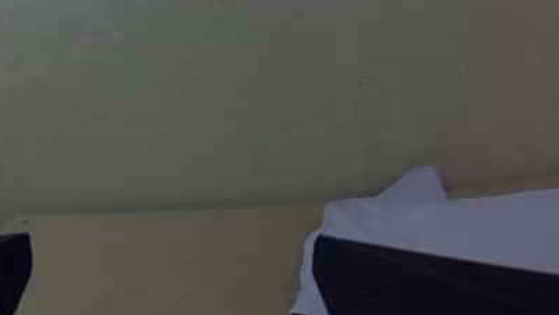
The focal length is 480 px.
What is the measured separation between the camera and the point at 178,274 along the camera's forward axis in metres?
0.387

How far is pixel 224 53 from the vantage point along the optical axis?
554 mm

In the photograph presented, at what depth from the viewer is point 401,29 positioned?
57.2 centimetres

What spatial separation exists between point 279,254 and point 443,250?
0.154 metres

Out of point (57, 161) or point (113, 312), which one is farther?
point (57, 161)

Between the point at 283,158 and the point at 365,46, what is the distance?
0.171 m

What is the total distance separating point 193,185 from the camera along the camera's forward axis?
1.930 feet

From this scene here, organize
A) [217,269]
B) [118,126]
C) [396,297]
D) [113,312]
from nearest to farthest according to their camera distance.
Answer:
1. [396,297]
2. [113,312]
3. [217,269]
4. [118,126]

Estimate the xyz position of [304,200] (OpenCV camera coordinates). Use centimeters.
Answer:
(3.2, 5.4, 60.9)

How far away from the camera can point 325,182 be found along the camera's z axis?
607 mm

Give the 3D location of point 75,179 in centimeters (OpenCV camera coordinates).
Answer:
(-25.7, 3.1, 57.1)

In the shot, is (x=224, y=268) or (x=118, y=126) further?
(x=118, y=126)

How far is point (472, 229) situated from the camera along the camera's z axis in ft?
1.522

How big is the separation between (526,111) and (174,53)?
0.493 metres

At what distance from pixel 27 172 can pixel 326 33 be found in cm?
42.0

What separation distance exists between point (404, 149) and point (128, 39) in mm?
371

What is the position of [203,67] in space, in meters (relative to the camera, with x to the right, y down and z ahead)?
(-0.089, -0.107, 0.555)

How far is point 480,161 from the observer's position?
0.630 metres

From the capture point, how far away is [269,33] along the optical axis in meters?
0.554

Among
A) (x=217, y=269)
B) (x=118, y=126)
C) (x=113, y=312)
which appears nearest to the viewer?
(x=113, y=312)

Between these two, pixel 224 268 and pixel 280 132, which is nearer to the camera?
pixel 224 268

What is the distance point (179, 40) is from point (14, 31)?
0.693 ft

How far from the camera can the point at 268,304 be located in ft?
1.148
